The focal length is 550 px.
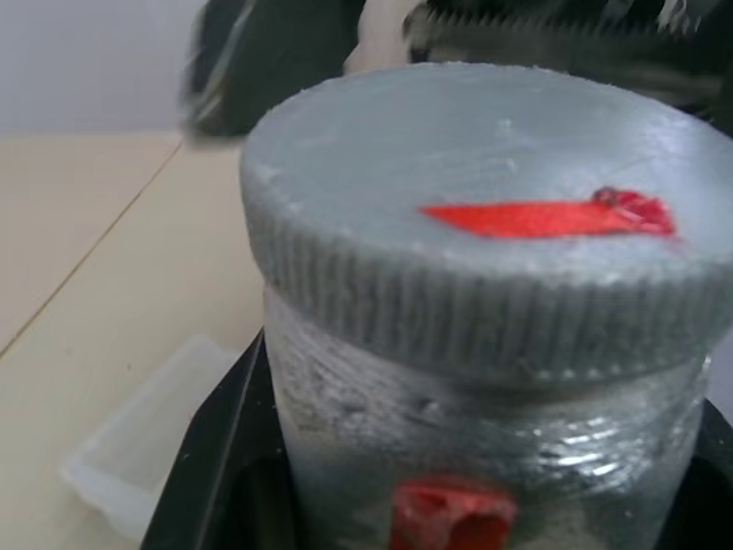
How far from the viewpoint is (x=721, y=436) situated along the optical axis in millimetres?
63

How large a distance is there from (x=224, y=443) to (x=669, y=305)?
48mm

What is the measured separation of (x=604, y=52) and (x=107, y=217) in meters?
0.465

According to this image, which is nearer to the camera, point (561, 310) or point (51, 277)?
point (561, 310)

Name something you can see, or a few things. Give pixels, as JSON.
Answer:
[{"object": "lid", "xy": [506, 222]}, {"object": "box", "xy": [150, 439]}]

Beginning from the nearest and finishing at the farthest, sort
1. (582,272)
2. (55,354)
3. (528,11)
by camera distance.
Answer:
1. (582,272)
2. (528,11)
3. (55,354)

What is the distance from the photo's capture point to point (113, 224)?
46.7 cm

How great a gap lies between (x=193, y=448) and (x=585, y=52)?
0.303 ft

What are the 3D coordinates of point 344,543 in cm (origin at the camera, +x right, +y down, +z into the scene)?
(-0.2, 3.0, 6.1)

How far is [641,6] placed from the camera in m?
0.094

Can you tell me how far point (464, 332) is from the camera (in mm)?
49

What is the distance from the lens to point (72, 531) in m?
0.234

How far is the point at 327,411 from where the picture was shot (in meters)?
0.056

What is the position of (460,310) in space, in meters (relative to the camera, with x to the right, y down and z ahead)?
(0.008, 0.003, 0.047)

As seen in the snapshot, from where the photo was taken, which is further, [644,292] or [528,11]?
[528,11]

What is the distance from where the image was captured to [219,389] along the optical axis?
0.071 meters

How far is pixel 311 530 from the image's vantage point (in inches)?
2.51
